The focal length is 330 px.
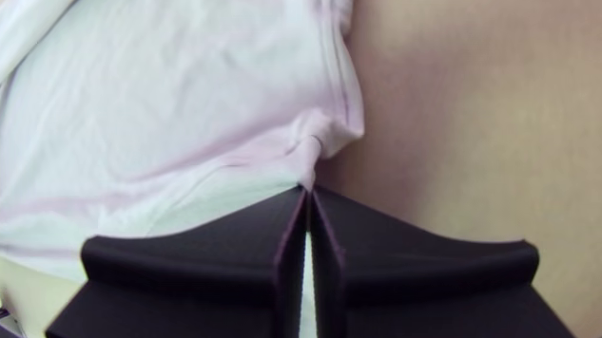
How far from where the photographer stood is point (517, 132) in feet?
0.481

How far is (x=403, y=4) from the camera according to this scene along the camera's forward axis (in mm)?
150

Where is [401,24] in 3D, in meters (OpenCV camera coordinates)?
(0.053, -0.074, 0.152)

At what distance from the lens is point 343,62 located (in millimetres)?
155

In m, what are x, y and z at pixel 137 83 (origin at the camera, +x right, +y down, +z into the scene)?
(-0.113, -0.055, 0.199)

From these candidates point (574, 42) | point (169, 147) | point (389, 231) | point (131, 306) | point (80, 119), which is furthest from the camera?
point (80, 119)

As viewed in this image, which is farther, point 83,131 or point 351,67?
point 83,131

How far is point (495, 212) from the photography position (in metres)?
0.157

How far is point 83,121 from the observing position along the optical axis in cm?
22.0

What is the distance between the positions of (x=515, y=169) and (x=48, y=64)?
371 millimetres

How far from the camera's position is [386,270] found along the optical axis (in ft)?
0.132

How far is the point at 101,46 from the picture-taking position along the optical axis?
204 millimetres

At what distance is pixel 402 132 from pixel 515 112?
6.5 cm

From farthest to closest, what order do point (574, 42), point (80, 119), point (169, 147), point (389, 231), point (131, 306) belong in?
1. point (80, 119)
2. point (169, 147)
3. point (574, 42)
4. point (389, 231)
5. point (131, 306)

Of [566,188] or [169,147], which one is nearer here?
[566,188]

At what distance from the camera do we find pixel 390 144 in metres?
0.166

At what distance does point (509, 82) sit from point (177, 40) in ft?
0.651

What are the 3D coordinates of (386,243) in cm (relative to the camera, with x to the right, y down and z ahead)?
(1.5, 1.4, 5.8)

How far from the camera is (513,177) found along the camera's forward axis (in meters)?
0.152

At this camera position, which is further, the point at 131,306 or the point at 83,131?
the point at 83,131

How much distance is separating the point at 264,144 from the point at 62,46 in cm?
21.5

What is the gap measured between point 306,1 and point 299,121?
62 millimetres

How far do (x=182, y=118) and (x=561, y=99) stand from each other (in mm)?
226
